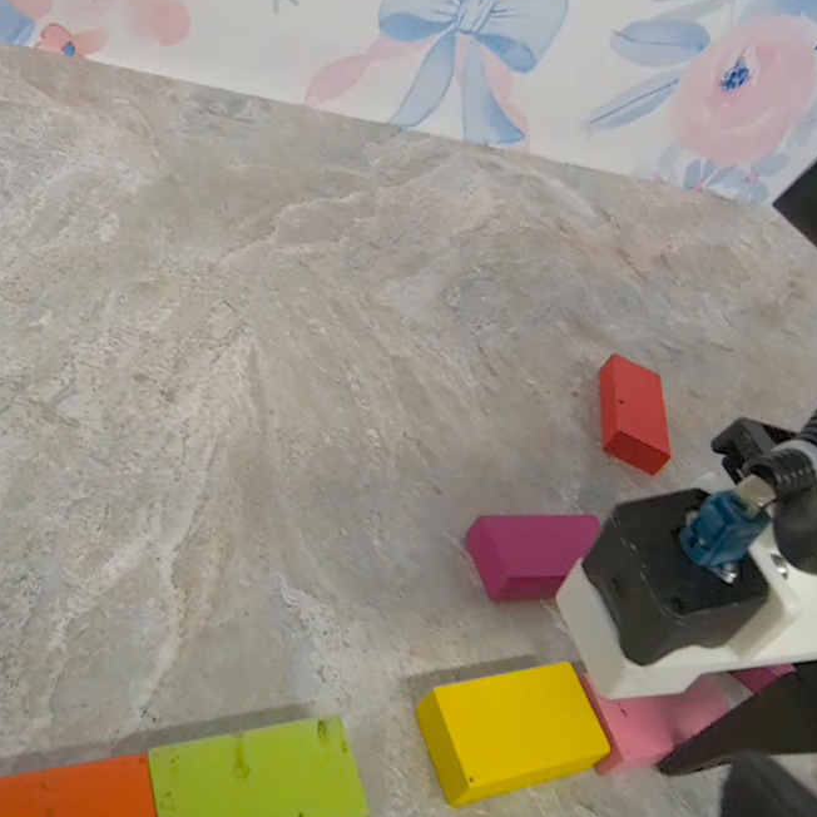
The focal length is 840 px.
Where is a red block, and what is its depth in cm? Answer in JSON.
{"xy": [635, 435], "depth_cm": 39.7}
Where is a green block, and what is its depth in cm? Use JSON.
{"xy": [260, 790], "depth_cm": 22.8}
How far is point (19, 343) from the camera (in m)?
0.321
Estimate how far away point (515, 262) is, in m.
0.495
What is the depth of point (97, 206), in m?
0.395
